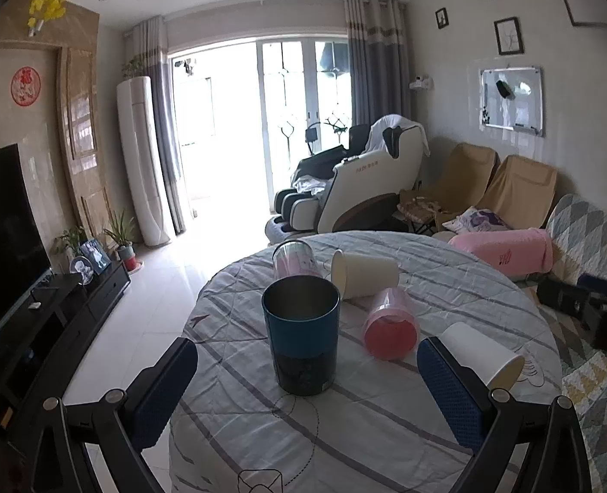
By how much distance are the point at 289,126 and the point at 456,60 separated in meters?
1.80

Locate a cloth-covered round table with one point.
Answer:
(398, 452)

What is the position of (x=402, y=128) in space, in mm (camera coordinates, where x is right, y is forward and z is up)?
(764, 1821, 929)

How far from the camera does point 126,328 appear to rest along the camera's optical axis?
4.198ft

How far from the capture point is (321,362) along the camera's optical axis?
212mm

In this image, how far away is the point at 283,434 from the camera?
191mm

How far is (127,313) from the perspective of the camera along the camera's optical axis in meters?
1.40

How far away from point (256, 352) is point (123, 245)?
2.18 metres

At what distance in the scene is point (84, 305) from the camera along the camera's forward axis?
3.699ft

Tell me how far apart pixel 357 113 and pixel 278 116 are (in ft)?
2.71

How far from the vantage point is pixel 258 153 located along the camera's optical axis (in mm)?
2786

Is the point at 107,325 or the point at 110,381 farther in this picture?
the point at 107,325

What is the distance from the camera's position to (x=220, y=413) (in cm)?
20.9

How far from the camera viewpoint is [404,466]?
0.489 feet

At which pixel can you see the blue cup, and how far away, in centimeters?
[300,335], 19.3 centimeters

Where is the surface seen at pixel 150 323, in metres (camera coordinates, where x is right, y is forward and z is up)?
(-0.899, 1.323, -0.439)

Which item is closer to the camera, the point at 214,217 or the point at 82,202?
the point at 82,202

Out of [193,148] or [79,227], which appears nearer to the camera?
[79,227]

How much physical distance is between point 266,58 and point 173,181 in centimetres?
160.7
